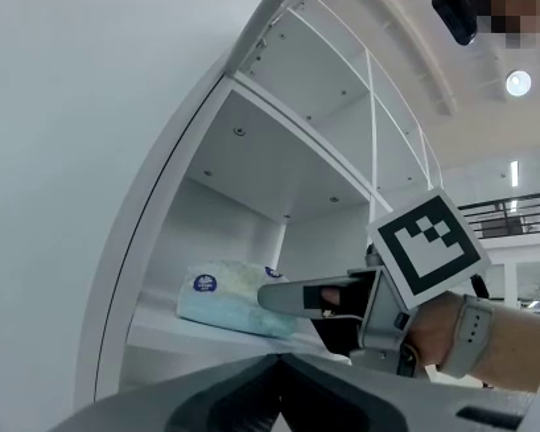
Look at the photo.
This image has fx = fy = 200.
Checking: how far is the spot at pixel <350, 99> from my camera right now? 495 mm
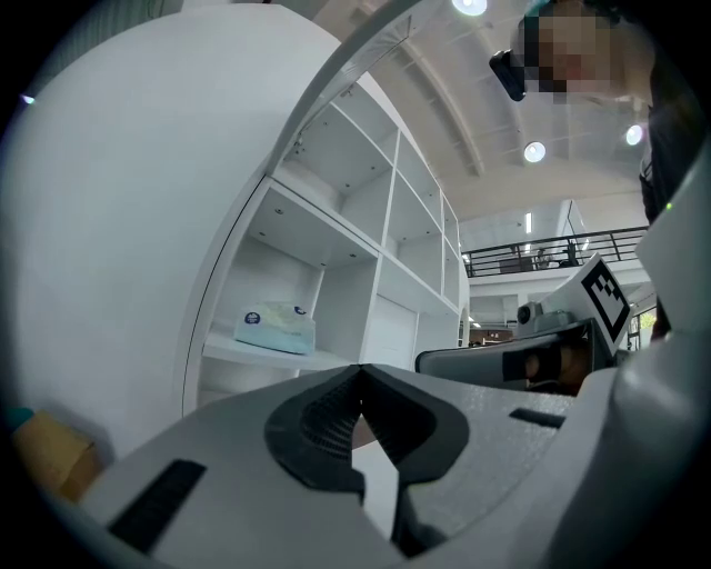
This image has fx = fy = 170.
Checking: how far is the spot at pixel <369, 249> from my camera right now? 364 mm
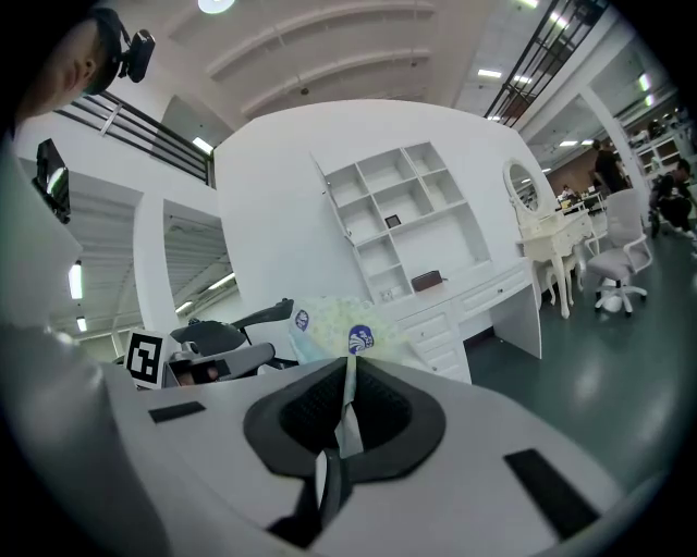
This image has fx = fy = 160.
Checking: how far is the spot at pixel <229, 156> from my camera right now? 1640 mm
